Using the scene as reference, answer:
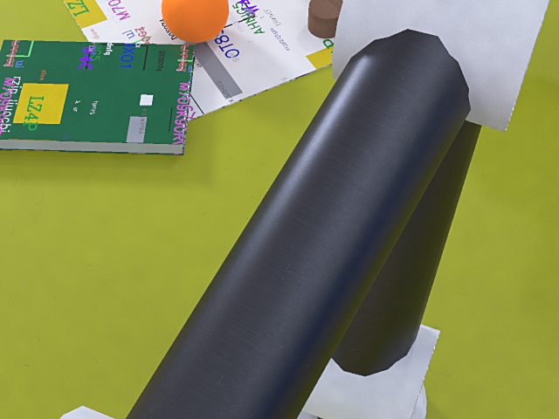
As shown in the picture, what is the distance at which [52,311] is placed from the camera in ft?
2.851

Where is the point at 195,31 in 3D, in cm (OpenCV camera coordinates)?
(-9.8, -20.7, 104.4)

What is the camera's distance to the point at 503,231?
93.1 cm

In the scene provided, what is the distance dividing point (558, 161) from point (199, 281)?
416mm

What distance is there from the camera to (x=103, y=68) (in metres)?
1.033

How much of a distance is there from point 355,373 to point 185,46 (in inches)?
20.25

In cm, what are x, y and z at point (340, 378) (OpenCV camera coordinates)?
(4.7, 13.0, 69.1)

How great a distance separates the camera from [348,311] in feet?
1.531

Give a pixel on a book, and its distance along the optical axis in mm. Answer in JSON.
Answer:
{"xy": [94, 97], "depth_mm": 1006}

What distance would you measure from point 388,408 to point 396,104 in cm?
29.2

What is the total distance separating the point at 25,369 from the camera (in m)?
0.832

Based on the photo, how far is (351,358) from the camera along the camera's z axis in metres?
0.679

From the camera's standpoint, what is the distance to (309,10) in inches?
42.43

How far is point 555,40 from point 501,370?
1.516 ft

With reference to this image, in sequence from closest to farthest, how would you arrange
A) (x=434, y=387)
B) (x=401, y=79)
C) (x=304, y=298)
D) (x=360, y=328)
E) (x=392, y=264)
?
(x=304, y=298), (x=401, y=79), (x=392, y=264), (x=360, y=328), (x=434, y=387)

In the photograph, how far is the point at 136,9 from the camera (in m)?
1.121

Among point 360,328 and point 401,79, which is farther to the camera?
point 360,328

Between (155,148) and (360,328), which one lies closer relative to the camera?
(360,328)
